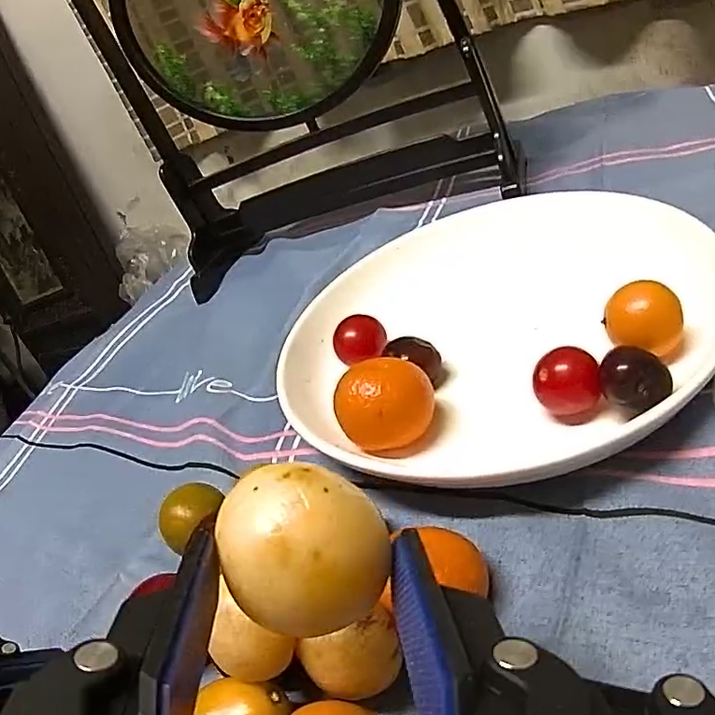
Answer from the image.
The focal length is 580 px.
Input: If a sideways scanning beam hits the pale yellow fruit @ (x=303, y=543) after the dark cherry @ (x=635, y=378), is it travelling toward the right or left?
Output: left
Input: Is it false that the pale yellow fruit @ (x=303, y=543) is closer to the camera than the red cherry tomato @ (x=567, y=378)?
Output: no
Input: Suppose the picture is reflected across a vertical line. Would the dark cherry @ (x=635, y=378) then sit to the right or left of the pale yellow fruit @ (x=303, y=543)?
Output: left
